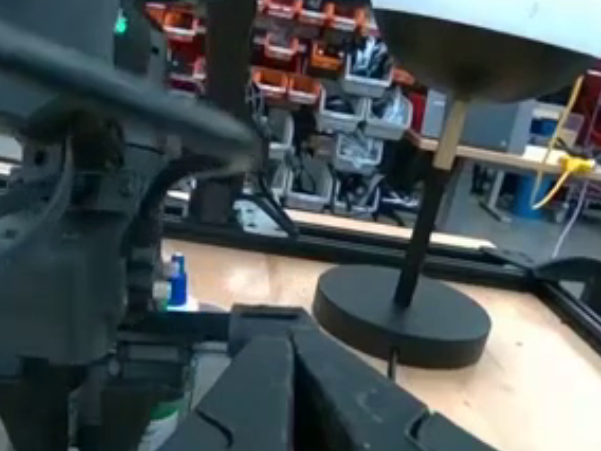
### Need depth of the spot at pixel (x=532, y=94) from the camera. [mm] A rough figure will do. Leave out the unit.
530

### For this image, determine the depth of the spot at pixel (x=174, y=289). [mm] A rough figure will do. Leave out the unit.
329

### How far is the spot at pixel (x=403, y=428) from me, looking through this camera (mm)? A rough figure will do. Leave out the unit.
71

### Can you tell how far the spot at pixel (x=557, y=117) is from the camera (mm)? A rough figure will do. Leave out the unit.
2438

